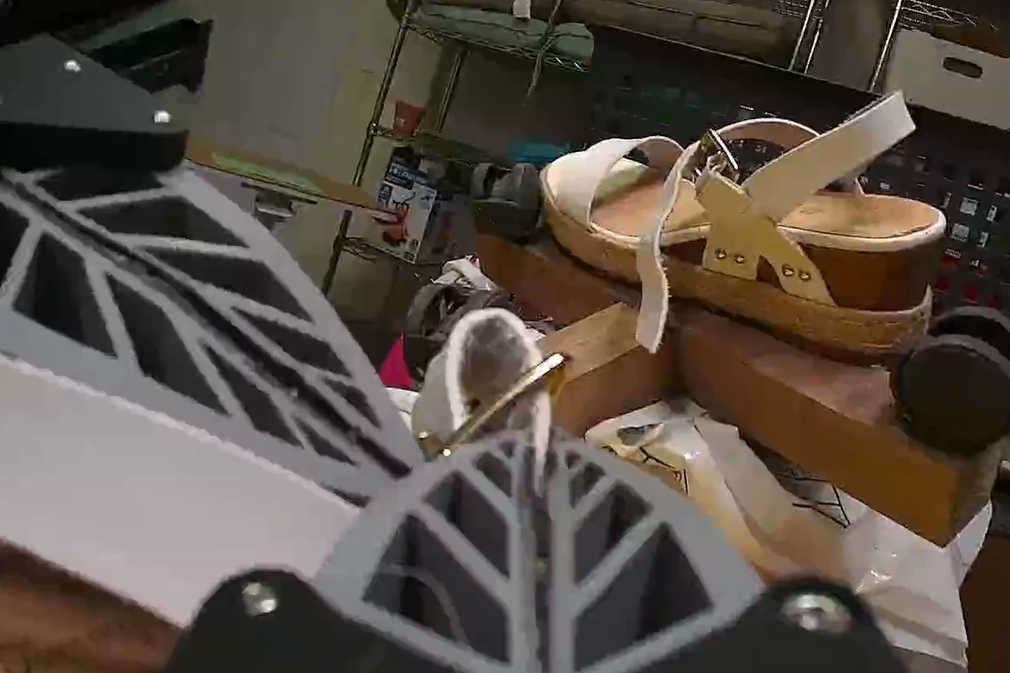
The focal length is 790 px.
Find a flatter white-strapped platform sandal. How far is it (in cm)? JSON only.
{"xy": [828, 266], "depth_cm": 33.3}
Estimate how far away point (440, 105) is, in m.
2.87
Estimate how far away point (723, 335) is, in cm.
36.9
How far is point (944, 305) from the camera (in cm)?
68.6
